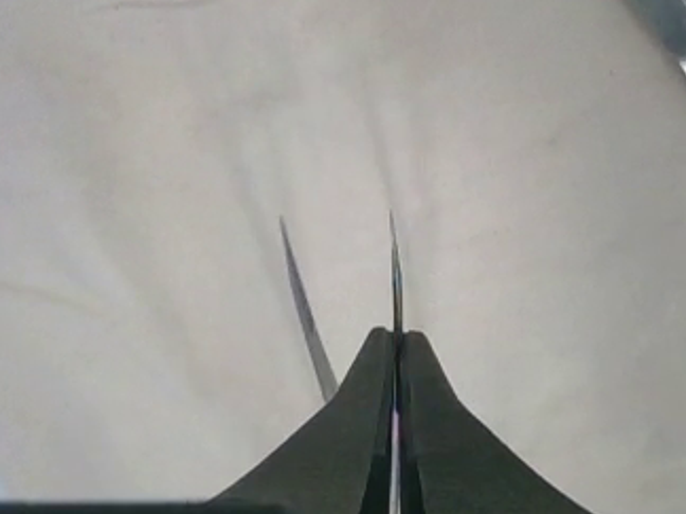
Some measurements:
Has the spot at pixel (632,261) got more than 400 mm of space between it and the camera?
no

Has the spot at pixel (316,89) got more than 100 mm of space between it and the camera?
yes

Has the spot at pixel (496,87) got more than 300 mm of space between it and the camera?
no

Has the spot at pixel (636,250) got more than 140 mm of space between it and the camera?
yes

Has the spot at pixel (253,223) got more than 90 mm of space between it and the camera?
yes

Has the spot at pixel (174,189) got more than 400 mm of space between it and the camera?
no

